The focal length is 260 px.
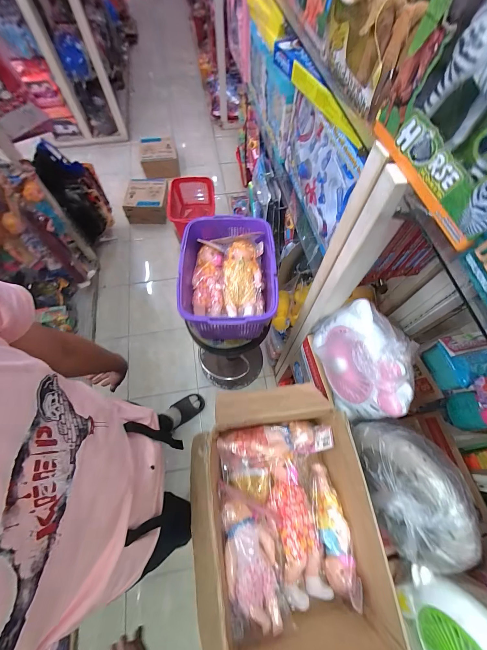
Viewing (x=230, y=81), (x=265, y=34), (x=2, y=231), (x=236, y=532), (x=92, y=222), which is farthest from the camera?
(x=230, y=81)

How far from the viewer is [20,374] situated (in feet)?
0.823

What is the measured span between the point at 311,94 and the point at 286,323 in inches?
27.38

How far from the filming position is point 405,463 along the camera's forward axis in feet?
1.517

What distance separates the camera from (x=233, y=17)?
1041mm

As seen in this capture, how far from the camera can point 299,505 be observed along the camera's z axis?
64.4 centimetres

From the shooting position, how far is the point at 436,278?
0.693 meters

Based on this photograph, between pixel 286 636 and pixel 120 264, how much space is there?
6.293 ft

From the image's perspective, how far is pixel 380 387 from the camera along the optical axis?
49.9 cm

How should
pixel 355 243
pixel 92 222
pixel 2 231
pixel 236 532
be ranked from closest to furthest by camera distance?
pixel 355 243 < pixel 236 532 < pixel 2 231 < pixel 92 222

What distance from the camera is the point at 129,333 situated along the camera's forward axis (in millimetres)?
1607

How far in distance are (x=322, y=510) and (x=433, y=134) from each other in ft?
2.470

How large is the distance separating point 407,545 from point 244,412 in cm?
38.5

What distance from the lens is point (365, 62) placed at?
417mm

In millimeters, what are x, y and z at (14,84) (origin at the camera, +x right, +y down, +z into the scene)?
(-889, -930, 1002)

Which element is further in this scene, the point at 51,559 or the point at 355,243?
the point at 355,243

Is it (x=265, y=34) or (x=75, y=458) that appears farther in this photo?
(x=265, y=34)

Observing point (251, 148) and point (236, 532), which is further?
point (251, 148)

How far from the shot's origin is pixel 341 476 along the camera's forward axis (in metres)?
0.630

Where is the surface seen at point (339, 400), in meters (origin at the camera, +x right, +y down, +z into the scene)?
(0.254, 0.202, 0.688)

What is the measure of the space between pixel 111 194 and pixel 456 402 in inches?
93.14

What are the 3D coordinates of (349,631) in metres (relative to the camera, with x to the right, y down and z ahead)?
(0.210, 0.605, 0.512)

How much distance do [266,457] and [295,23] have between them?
1.015m
